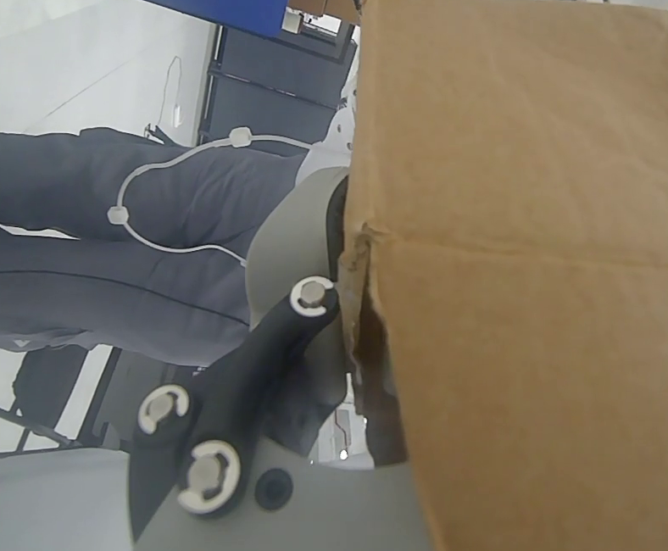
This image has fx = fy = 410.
Prompt: Identify whichever of point (180,29) and point (236,276) lies farther from the camera.
Response: Point (180,29).

Prompt: Give me the depth of point (190,37). [cm]
Response: 335 cm.

Prompt: Ranking point (215,98) and point (118,360) by distance from the camera, which comes out farther?
Response: Point (215,98).

Prompt: Depth estimate for point (126,201), please. [cm]
Response: 77 cm.

Prompt: Estimate the distance from the camera to point (114,87). [cm]
Response: 213 cm.

Prompt: Tell me the distance between point (180,29) and point (114,87). [cm]
Response: 124 cm.

Prompt: Checking: how far is point (118,360) from point (190,37) in cm?
Response: 293 cm.

